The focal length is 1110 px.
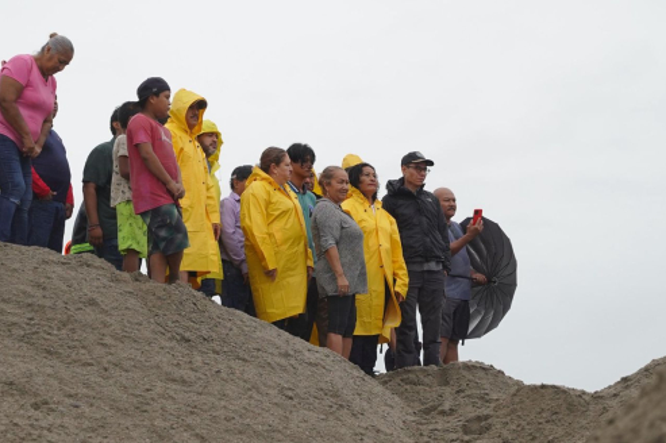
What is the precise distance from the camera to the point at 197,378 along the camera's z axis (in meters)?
6.28

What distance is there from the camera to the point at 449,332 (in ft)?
33.0

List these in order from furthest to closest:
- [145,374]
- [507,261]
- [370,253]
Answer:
[507,261]
[370,253]
[145,374]

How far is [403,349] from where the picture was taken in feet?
30.1

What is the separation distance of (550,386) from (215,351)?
93.3 inches

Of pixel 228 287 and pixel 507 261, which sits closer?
pixel 228 287

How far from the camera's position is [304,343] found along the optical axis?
25.1 feet

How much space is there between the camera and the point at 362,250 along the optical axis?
27.4 feet

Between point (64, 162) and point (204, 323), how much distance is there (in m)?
1.81

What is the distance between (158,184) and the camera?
707 cm

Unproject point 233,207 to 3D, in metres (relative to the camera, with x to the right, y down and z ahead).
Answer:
(-0.83, -0.12, 9.25)

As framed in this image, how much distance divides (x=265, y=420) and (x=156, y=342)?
871mm

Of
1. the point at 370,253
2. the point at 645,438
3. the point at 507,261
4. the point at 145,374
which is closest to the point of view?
the point at 645,438

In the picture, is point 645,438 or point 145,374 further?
point 145,374

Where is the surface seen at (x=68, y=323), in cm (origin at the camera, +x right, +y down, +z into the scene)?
(-151, 58, 635)

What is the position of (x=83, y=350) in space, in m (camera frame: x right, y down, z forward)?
(-1.37, 0.71, 6.13)

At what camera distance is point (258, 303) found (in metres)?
8.44

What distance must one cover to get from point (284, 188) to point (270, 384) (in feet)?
7.64

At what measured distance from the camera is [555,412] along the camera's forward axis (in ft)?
23.6

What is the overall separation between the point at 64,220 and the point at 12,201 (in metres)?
1.05

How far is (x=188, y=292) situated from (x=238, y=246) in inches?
66.1

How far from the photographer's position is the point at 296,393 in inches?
263

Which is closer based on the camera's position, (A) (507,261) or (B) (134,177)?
(B) (134,177)
